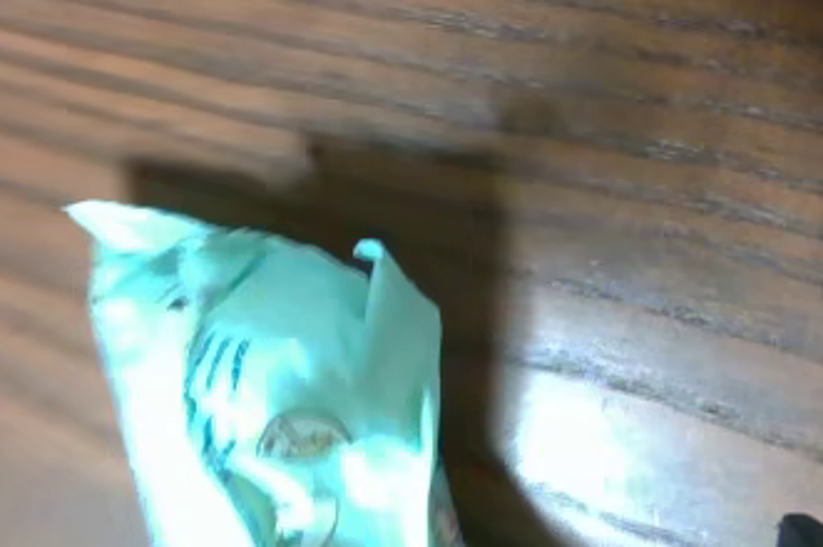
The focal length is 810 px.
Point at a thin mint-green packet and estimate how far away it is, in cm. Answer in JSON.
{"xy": [269, 346], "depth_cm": 11.2}
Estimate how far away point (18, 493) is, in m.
0.184
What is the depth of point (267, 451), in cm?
11.1
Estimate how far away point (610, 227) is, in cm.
12.8
